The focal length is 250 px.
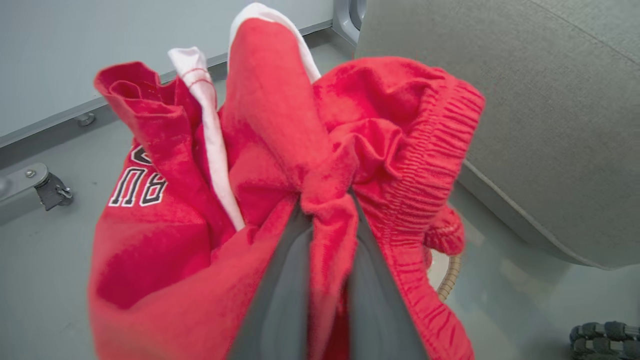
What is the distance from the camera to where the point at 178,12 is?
1.465ft

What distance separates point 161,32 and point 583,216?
2.395 feet

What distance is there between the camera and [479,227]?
45.7cm

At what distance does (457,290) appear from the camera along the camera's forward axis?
1.316 feet

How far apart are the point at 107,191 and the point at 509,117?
67.1 cm

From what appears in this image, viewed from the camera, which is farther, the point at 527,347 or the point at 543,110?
the point at 527,347

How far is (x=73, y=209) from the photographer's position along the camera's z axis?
0.426 m

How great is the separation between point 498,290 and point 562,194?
204 millimetres

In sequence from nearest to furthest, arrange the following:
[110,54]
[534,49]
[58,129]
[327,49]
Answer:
[534,49]
[110,54]
[58,129]
[327,49]

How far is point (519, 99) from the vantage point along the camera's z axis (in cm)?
28.9

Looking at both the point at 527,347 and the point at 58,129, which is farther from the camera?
the point at 58,129

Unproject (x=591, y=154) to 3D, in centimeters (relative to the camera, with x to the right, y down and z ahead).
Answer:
(29.9, -1.7, 25.6)

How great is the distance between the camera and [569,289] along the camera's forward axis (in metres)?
0.406

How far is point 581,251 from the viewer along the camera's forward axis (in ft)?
1.041

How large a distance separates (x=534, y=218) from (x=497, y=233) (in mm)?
119

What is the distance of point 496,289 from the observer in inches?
15.93

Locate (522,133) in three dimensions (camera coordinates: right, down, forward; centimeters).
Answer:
(25.4, -4.6, 30.2)

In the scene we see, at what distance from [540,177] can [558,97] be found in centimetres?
10.6

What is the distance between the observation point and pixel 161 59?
486 millimetres

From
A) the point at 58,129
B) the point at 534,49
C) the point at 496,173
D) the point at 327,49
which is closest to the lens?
the point at 534,49

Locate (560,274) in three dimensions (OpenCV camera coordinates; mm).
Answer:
(431, 189, 418)

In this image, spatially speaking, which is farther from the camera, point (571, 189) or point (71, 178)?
point (71, 178)

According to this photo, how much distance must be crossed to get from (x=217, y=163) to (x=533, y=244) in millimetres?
507
